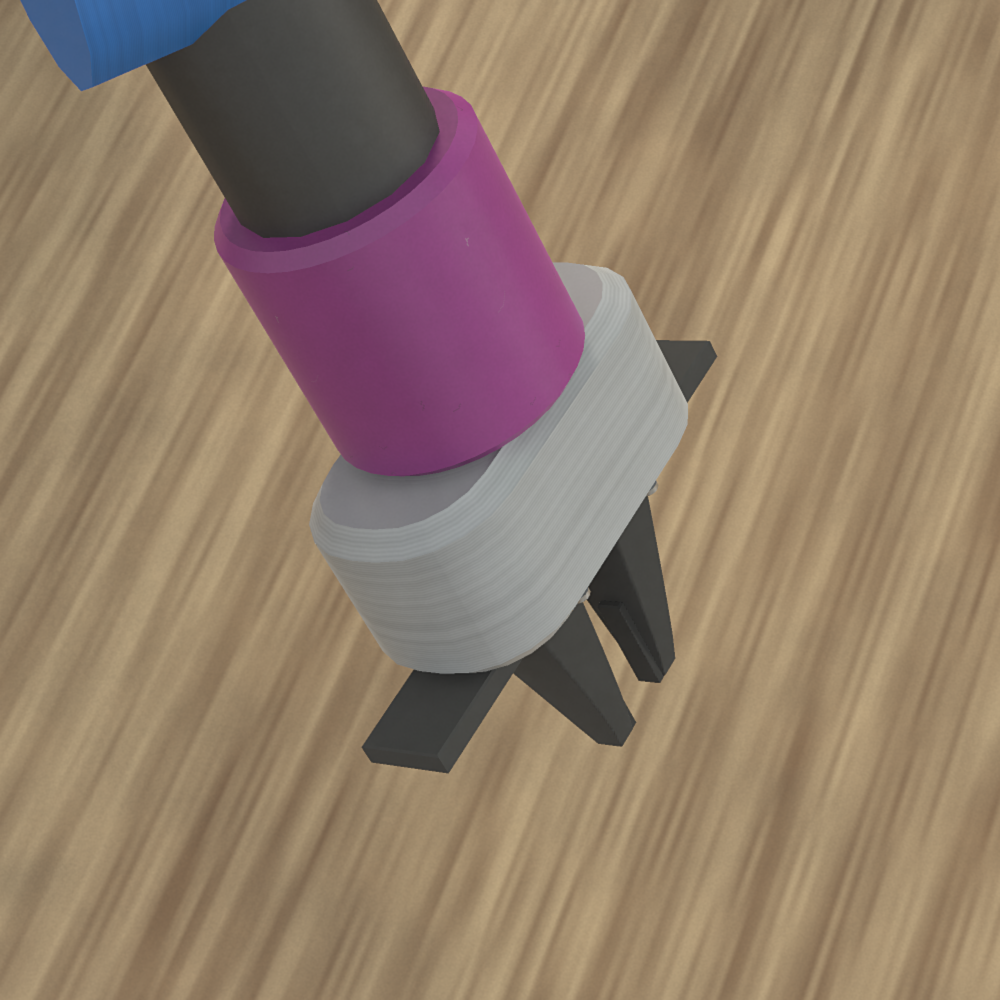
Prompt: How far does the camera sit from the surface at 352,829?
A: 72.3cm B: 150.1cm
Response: A

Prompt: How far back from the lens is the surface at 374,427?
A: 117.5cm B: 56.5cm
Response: B

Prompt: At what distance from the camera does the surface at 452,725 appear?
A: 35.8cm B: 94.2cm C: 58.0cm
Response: C

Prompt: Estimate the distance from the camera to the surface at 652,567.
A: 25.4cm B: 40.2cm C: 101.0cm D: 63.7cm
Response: D

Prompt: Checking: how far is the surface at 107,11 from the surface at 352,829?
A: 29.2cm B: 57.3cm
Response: A

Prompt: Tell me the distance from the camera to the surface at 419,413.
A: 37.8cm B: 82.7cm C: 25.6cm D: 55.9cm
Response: D

